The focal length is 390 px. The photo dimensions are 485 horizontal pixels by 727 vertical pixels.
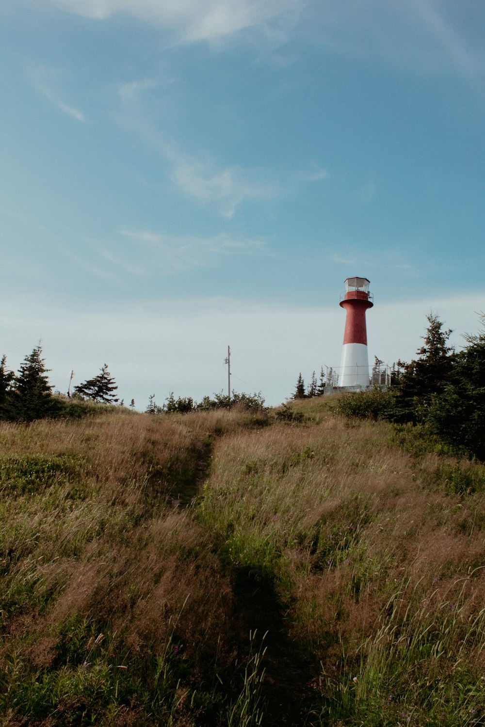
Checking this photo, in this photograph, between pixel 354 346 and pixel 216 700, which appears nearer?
pixel 216 700

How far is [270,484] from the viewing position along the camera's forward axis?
8.63 meters

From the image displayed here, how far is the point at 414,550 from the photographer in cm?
560

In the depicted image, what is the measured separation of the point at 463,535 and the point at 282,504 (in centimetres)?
308

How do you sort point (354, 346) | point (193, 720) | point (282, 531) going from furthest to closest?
point (354, 346), point (282, 531), point (193, 720)

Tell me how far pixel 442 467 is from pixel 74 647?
10566 millimetres

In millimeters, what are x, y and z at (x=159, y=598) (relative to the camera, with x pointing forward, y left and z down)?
(4094, 882, 2497)

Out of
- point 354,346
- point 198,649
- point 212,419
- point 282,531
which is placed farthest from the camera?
point 354,346

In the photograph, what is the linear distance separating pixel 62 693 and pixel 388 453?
35.0ft

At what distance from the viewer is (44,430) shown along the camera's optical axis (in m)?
11.2

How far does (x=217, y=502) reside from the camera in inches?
313

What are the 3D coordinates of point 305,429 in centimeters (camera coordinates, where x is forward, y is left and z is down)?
(1678, -273, 286)

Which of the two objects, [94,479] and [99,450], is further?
[99,450]

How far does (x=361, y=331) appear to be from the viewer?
116 ft

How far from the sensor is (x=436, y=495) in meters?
8.53

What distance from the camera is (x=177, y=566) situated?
16.2ft

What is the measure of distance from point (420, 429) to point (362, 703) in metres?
14.2

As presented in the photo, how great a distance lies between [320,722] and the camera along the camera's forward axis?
3.27 m

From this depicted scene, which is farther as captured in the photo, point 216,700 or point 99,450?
point 99,450

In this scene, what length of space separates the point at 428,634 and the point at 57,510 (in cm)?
507

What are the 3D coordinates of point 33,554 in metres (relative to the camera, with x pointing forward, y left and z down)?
(4.54, 2.46, 2.24)

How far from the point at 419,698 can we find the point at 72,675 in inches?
114

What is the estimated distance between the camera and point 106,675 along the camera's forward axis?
124 inches
